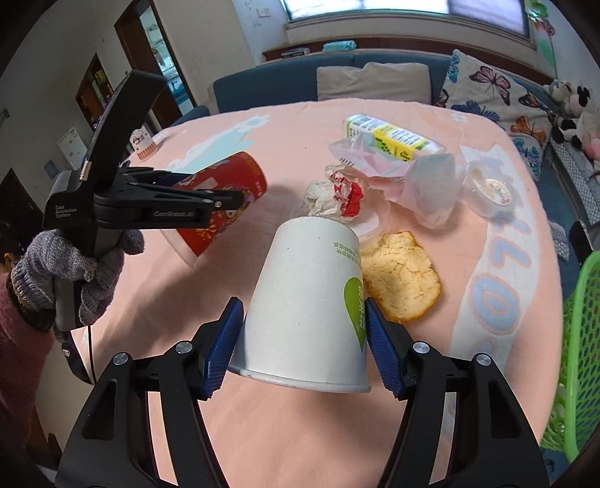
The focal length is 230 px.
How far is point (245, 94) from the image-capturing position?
1.286m

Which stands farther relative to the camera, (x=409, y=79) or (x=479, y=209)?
(x=409, y=79)

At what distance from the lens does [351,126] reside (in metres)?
0.254

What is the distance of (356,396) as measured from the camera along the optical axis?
5.14 inches

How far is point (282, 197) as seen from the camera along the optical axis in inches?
10.90

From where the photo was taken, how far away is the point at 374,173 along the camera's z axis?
15.8 centimetres

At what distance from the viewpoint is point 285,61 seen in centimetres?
107.0

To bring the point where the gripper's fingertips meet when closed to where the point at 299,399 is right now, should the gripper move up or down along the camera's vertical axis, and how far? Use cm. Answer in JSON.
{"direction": "down", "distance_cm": 7.6}

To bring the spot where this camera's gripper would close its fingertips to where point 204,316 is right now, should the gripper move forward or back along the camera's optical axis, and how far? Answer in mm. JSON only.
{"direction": "forward", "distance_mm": 69}

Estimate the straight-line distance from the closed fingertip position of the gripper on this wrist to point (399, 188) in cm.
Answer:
10.2

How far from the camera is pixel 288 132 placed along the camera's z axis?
0.398 metres

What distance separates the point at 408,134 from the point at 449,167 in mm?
96

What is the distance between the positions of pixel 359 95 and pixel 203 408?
1.190 m

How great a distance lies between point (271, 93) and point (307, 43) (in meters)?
0.474

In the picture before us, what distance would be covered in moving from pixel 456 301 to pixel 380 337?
4.43 inches

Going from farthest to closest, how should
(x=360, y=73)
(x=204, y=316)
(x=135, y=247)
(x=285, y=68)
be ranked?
(x=285, y=68), (x=360, y=73), (x=204, y=316), (x=135, y=247)

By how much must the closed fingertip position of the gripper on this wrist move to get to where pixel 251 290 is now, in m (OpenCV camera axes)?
(-0.048, 0.008, 0.075)

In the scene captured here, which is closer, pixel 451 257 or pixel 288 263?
pixel 288 263

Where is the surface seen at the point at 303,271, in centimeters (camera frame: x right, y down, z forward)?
(0.1, 1.3, 10.4)

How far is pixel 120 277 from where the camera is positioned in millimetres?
268

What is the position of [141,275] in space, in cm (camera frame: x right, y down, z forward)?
(-21.8, 4.6, 25.7)

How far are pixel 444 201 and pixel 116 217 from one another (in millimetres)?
234

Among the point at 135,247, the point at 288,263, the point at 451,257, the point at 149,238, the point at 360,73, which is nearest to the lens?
the point at 288,263

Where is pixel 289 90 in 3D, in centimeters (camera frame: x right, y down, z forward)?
(-7.4, -88.4, 114.4)

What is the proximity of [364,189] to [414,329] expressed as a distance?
0.127m

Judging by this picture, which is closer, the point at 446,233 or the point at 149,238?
the point at 446,233

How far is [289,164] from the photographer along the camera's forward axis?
32.2cm
